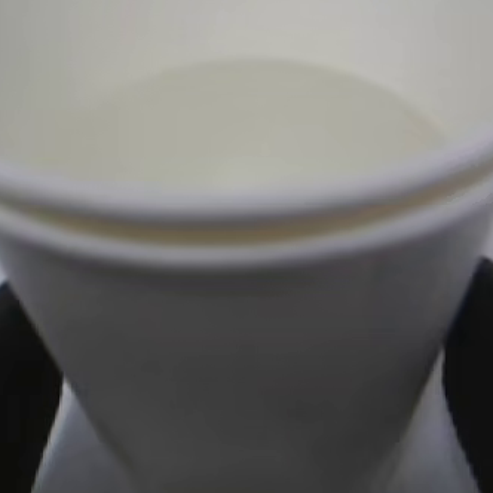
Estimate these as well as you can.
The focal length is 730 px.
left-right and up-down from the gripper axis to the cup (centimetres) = left: 0.3 and up: 3.1
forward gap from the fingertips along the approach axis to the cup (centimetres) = 1.5
